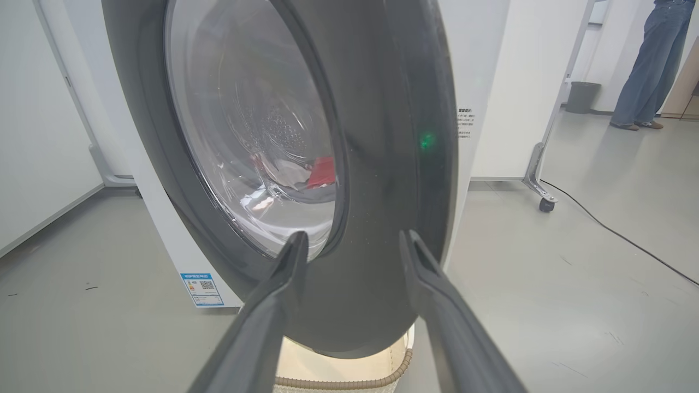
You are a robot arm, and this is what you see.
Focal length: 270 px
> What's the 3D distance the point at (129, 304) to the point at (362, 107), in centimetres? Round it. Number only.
69
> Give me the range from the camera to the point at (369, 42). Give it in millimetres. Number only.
119
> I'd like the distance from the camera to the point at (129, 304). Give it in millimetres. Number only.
553
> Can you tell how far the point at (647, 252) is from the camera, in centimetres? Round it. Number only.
80
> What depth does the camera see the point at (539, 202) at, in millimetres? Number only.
1049
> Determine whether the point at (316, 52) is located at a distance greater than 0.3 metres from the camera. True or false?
false
